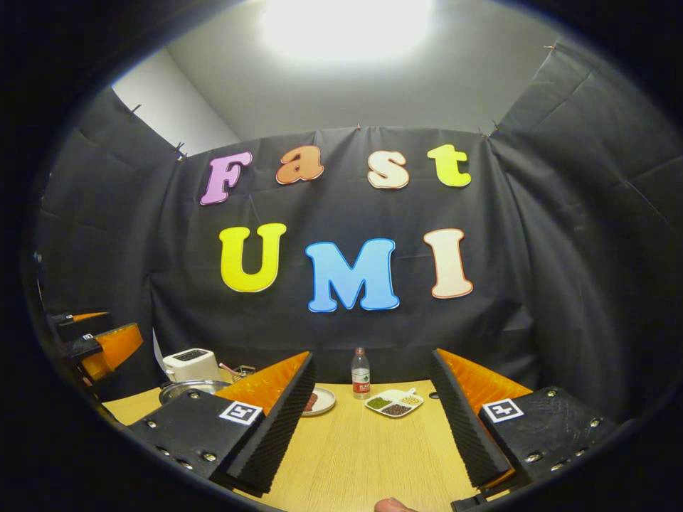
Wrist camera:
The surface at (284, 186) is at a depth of 100.9 centimeters.
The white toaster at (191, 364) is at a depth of 55.2 centimeters.
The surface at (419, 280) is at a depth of 82.5 centimeters.
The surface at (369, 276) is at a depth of 86.0 centimeters.
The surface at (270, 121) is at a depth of 219.4 centimeters.
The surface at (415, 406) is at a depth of 51.9 centimeters.
